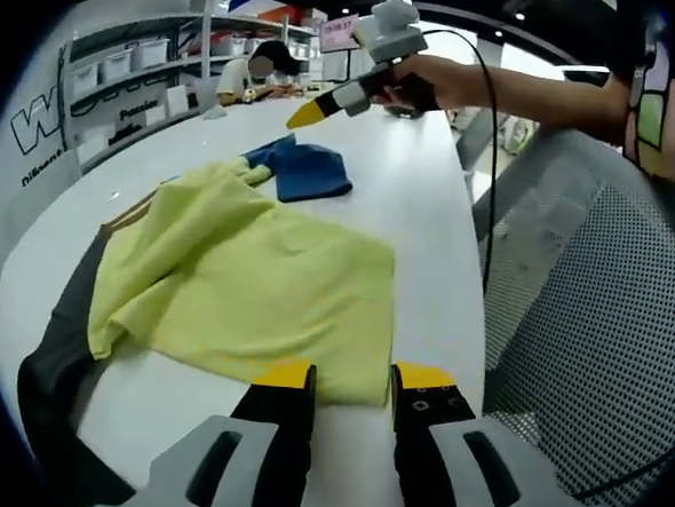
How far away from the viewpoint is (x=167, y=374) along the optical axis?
10.9 centimetres

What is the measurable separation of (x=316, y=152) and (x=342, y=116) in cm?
46.8

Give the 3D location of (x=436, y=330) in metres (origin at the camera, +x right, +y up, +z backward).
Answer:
(0.065, -0.050, -0.144)

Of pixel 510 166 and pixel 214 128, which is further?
pixel 214 128

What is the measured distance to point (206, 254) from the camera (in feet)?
0.58

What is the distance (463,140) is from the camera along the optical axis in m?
0.97

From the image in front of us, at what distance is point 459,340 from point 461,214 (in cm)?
16.9

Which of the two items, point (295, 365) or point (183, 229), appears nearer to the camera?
point (295, 365)

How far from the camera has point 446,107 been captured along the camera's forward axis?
21.4 centimetres

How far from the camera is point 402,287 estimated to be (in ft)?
0.56

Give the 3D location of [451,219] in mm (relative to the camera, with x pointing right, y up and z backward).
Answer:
(125, 39, -246)

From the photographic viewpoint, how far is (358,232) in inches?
8.38

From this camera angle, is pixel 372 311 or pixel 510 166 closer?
pixel 372 311

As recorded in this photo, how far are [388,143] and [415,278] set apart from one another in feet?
1.20

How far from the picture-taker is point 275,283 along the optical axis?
6.56 inches

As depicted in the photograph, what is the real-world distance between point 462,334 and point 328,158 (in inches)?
10.67

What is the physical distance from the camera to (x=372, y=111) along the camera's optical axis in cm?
79.6

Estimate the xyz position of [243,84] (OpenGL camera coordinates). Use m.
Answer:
(-0.622, 1.078, -1.188)

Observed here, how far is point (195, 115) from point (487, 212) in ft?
9.34

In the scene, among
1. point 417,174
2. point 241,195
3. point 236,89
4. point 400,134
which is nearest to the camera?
point 241,195

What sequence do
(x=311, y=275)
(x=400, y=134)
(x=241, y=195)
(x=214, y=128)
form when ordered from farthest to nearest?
(x=214, y=128) > (x=400, y=134) > (x=241, y=195) > (x=311, y=275)

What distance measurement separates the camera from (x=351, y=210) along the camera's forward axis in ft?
0.81

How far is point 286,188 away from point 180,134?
676 millimetres
